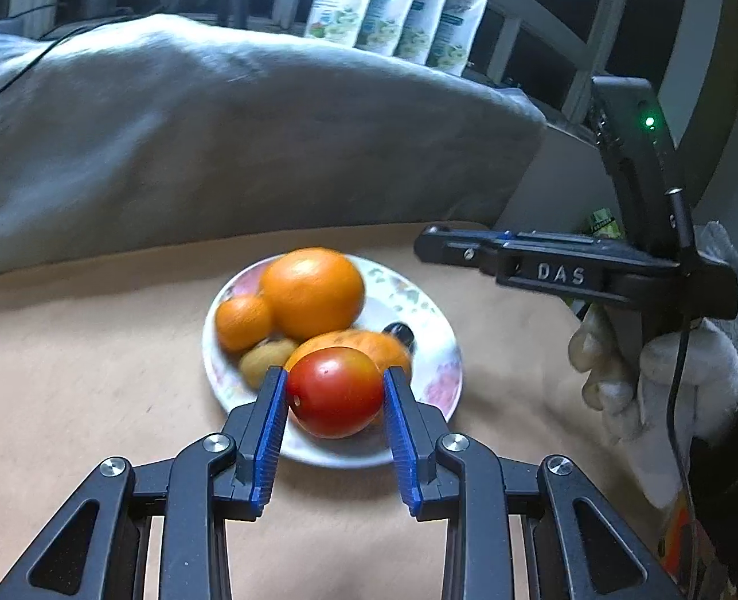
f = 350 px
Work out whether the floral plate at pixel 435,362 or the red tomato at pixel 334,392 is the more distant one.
The floral plate lies farther out.

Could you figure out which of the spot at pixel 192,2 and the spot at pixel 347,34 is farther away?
The spot at pixel 347,34 is further away.

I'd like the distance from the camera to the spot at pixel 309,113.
Approximately 246 millimetres.

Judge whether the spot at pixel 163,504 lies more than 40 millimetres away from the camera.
yes

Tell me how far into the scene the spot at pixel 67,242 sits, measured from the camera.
Around 194 millimetres.

